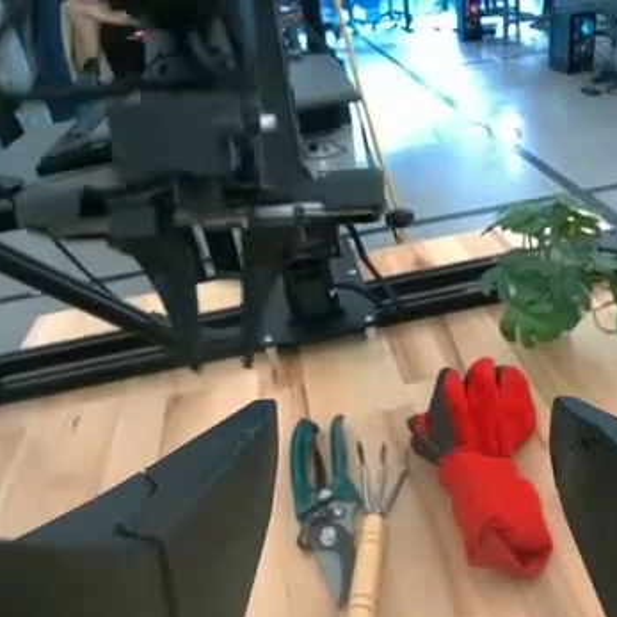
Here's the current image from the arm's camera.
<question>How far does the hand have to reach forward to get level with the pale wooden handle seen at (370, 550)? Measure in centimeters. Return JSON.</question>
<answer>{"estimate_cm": 21.7}</answer>
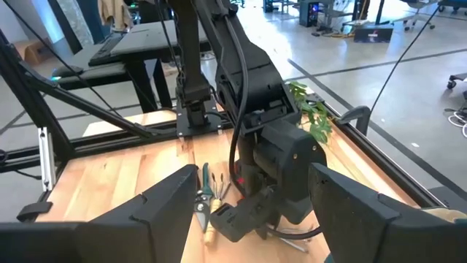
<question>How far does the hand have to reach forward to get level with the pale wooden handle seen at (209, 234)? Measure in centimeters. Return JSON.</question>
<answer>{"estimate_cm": 21.8}</answer>
